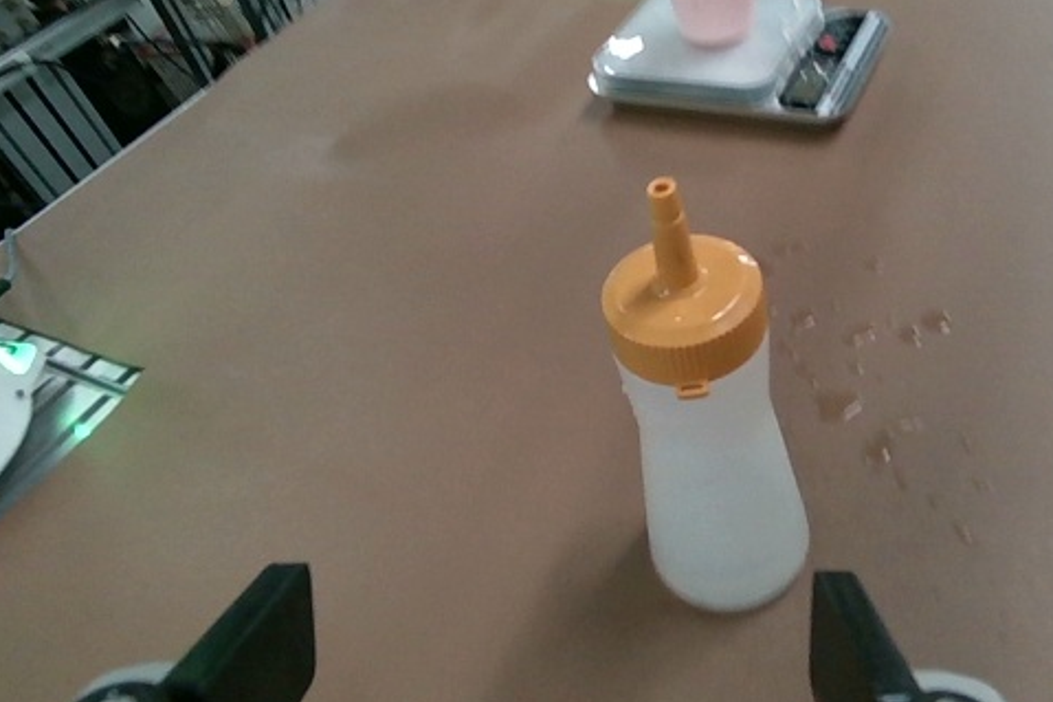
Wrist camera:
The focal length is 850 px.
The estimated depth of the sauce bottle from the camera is 0.289 metres.
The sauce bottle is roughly 0.048 metres across.
